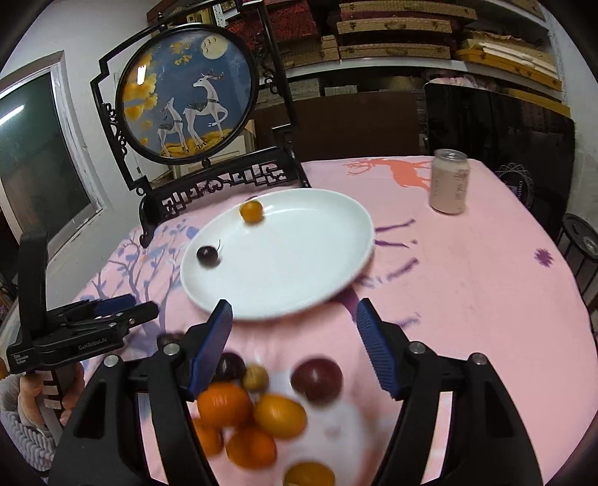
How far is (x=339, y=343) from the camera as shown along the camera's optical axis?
195 mm

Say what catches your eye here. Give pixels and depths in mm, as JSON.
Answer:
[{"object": "red plum", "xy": [317, 380], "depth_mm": 144}, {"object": "dark stemmed cherry", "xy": [207, 255], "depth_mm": 302}, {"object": "white plate", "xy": [299, 262], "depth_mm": 287}, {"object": "pink tablecloth", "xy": [467, 292], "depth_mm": 191}, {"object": "drink can", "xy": [450, 181], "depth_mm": 268}, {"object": "black-framed round deer screen", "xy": [187, 94], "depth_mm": 342}]

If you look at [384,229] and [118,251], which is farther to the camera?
[118,251]

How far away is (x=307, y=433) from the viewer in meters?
0.13

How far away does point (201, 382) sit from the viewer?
67 mm

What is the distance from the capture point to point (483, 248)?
227mm

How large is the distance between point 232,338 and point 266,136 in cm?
111.1

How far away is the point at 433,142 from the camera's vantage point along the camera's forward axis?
2.724ft

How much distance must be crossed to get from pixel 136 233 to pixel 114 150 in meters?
0.22

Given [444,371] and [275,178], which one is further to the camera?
[275,178]

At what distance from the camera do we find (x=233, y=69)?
33.5cm

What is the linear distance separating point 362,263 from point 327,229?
115 mm

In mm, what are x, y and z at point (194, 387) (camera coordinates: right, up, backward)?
(-34, -48, -60)

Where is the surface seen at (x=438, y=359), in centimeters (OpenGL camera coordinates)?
(5.2, -4.2, -6.4)

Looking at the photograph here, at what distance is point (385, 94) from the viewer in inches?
32.22

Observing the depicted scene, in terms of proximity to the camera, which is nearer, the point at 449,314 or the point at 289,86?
the point at 449,314

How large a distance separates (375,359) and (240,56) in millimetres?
491

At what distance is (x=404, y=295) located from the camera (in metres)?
0.21
